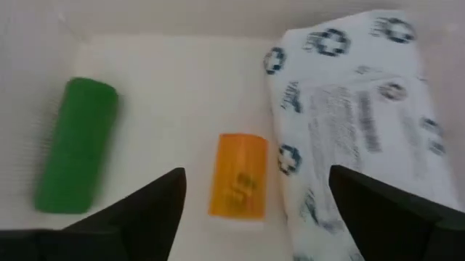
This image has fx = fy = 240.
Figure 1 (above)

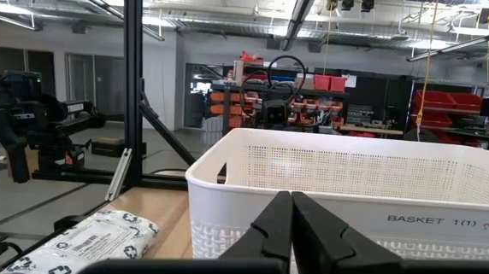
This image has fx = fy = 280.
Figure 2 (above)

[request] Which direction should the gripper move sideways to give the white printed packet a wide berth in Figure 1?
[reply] Left
